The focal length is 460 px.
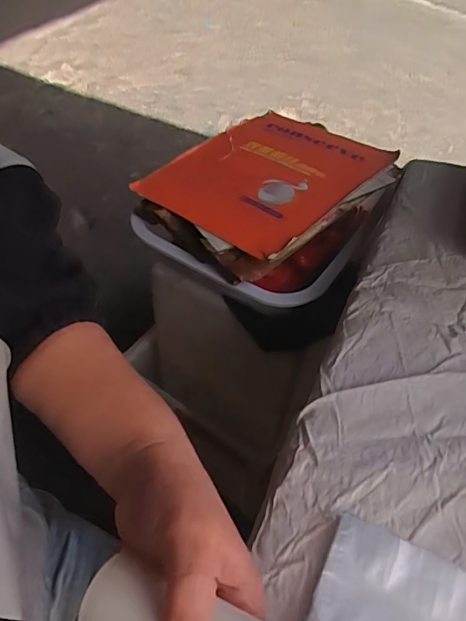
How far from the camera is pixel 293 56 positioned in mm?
2241

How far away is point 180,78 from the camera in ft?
6.192

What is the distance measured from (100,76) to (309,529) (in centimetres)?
203.3

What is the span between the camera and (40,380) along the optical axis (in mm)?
293

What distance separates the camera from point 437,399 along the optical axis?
1.273ft

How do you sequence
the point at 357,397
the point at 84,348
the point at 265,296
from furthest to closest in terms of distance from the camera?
1. the point at 265,296
2. the point at 357,397
3. the point at 84,348

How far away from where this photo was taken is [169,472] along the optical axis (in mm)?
229

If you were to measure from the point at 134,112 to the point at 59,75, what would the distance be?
1.281ft

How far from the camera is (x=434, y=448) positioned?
359 mm

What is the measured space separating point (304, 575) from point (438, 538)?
3.83 inches

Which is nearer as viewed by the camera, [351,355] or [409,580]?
[409,580]

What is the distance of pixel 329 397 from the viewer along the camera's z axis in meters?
0.390

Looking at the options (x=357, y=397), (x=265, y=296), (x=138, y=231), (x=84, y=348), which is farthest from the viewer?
(x=138, y=231)

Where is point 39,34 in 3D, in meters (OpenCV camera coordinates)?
(-0.841, -1.195, 2.016)

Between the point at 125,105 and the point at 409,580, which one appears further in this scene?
the point at 125,105

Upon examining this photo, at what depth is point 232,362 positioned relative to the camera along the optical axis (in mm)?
680

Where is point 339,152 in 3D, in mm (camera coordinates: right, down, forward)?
(157, -234, 688)

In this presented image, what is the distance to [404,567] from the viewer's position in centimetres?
29.8

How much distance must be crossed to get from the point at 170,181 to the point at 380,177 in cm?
28.7

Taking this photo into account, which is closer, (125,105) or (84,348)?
(84,348)

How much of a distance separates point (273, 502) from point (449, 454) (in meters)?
0.140

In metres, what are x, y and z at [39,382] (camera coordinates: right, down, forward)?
(-0.122, 0.045, 0.293)

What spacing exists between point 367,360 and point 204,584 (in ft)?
0.923
